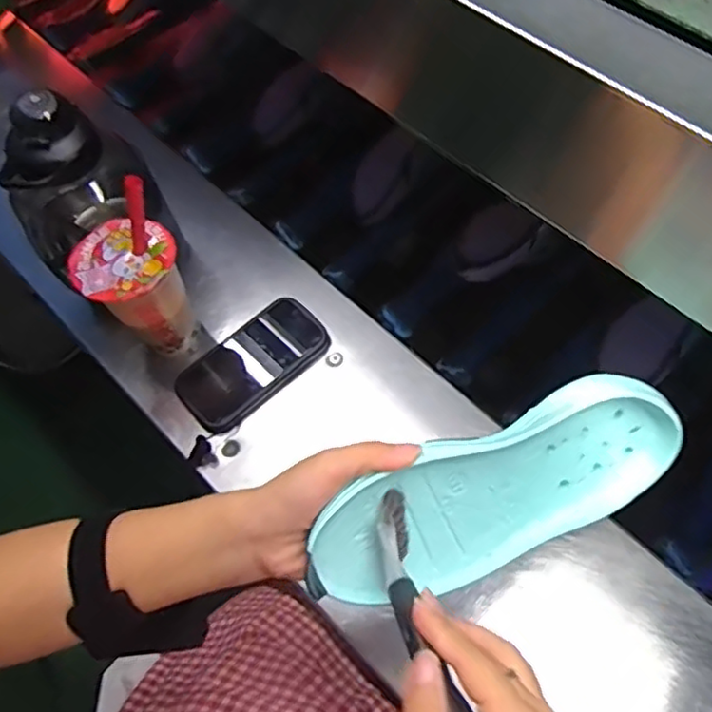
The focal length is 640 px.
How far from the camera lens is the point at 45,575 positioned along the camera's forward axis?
375mm

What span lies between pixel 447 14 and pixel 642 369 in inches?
16.10

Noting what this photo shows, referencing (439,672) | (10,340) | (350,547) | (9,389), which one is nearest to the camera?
(439,672)

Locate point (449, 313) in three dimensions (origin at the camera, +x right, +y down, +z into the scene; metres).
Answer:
(0.111, -0.050, 0.749)

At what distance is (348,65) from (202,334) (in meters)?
0.321

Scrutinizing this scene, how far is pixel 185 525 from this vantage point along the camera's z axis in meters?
0.380

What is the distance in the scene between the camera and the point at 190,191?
850mm

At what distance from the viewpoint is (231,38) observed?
1.008 m

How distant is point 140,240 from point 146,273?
1.33 inches

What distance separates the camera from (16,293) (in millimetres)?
1315

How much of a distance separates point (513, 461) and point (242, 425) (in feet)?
1.146

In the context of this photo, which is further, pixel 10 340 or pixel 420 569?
pixel 10 340

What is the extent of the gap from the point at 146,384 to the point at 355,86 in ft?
1.252

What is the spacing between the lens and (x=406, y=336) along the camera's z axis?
29.78 inches

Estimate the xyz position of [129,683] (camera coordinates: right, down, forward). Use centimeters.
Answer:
(-21.0, 30.7, 62.4)

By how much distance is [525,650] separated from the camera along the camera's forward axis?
0.536 metres

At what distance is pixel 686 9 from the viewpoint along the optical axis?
0.275 m

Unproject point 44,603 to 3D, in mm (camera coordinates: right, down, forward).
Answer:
(-172, 137, 373)

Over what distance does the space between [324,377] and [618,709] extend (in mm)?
400

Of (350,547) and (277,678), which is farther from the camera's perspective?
(277,678)

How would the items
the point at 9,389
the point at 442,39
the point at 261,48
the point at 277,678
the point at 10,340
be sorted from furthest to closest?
the point at 9,389
the point at 10,340
the point at 261,48
the point at 442,39
the point at 277,678

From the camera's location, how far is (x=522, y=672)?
1.013 feet

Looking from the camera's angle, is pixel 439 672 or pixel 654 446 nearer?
pixel 439 672
